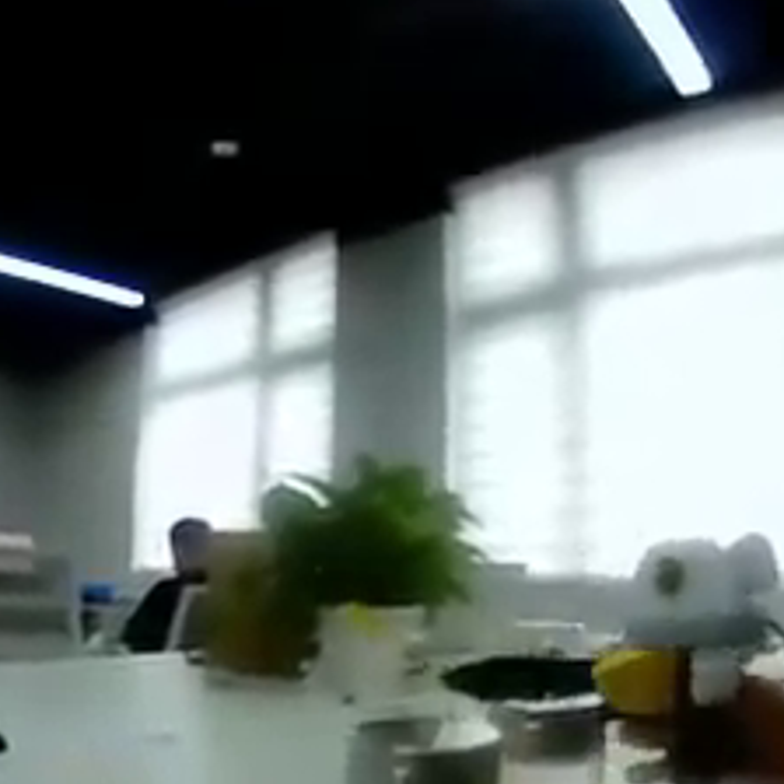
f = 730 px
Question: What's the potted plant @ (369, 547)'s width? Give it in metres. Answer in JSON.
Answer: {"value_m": 0.324}

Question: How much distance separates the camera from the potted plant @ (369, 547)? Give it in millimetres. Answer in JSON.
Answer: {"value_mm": 1155}

